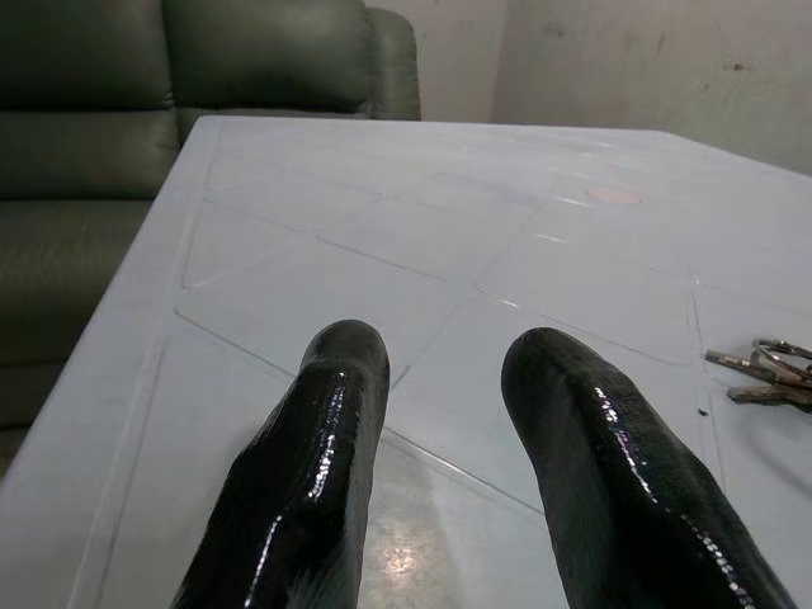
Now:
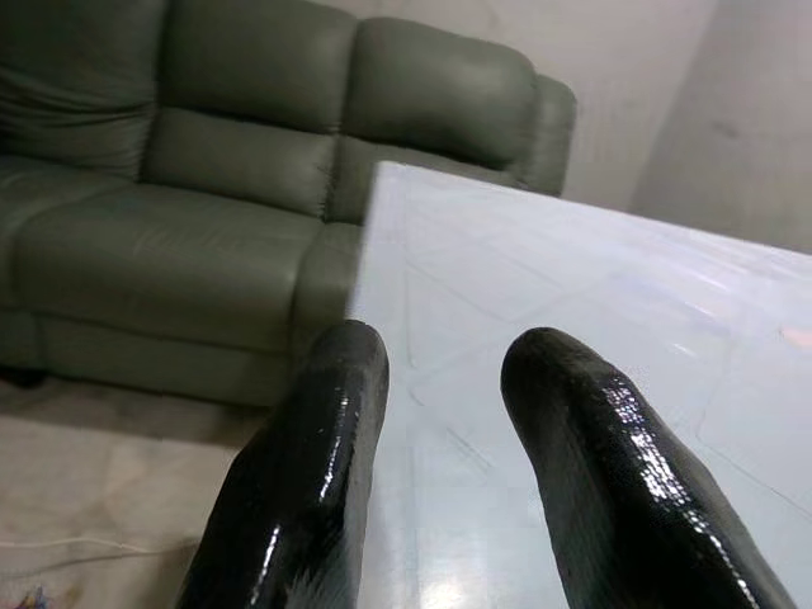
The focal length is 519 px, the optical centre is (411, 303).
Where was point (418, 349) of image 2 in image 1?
[194, 271]
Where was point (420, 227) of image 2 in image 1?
[230, 169]
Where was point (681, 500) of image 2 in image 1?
on the gripper
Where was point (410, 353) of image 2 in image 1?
[185, 276]
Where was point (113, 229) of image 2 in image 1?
out of view
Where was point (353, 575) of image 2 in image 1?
on the gripper
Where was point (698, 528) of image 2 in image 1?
on the gripper
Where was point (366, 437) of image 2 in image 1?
on the gripper
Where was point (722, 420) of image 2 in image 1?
[504, 269]
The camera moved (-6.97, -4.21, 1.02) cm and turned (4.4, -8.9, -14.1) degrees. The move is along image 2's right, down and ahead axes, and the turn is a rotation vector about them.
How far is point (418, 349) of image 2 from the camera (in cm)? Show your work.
Match in image 1: (194, 271)
Lens distortion: small
Without the rotation = (194, 271) rotated by (-4.4, 8.9, 14.1) degrees = (292, 272)
Parallax in x = 292 - 418 = -126 px
Pixels from centre = 292 - 411 = -119 px
Depth = (focal length * move right - pixels from centre * move ahead) / parallax = (519 * (-6.97) - (-119) * 1.02) / (-126) = (-3617.43 - (-121.38)) / (-126) = -3496.05 / (-126) = 27.7 cm
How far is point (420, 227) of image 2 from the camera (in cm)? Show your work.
Match in image 1: (230, 169)
Lens distortion: small
Without the rotation = (230, 169) rotated by (-4.4, 8.9, 14.1) degrees = (349, 186)
Parallax in x = 349 - 420 = -71 px
Pixels from centre = 349 - 411 = -62 px
Depth = (focal length * move right - pixels from centre * move ahead) / parallax = (519 * (-6.97) - (-62) * 1.02) / (-71) = (-3617.43 - (-63.24)) / (-71) = -3554.19 / (-71) = 50.1 cm
